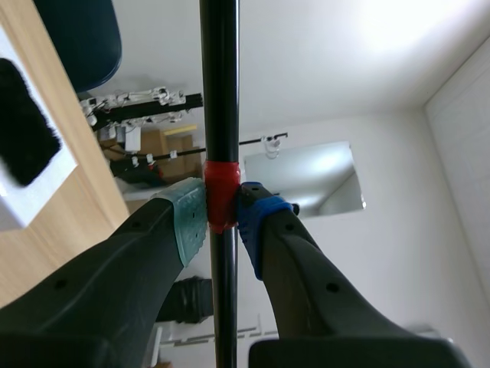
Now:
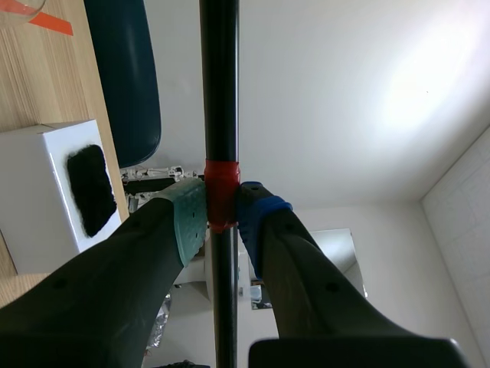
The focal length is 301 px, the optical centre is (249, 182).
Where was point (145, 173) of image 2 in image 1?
[127, 98]
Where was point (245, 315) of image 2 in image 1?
hidden
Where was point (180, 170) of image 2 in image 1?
[164, 91]
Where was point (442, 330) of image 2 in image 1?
[435, 232]
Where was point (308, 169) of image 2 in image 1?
[304, 79]
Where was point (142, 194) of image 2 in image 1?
[128, 121]
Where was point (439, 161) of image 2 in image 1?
[448, 61]
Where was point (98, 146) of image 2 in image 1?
[9, 61]
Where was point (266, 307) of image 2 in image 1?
hidden
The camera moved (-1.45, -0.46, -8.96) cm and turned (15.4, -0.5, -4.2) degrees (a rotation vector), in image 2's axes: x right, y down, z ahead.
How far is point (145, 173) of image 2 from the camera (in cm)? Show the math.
In image 1: (127, 98)
Lens distortion: small
Corrected for the turn = (127, 98) rotated by (-15.4, 0.5, 4.2) degrees = (138, 173)
Disparity in x = 138 - 145 = -7 px, too small to triangulate
Estimated depth ≈ 189.8 cm
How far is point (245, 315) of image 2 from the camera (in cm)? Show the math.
In image 1: hidden, so can't triangulate
Estimated depth ≈ 231.9 cm
